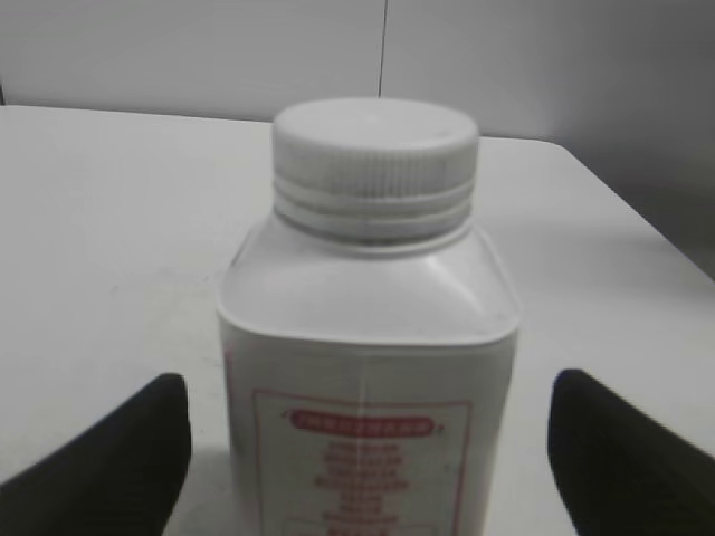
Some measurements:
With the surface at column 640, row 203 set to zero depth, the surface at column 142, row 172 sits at -183 mm.
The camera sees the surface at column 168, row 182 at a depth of 403 mm.
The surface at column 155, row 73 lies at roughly 553 mm from the camera.
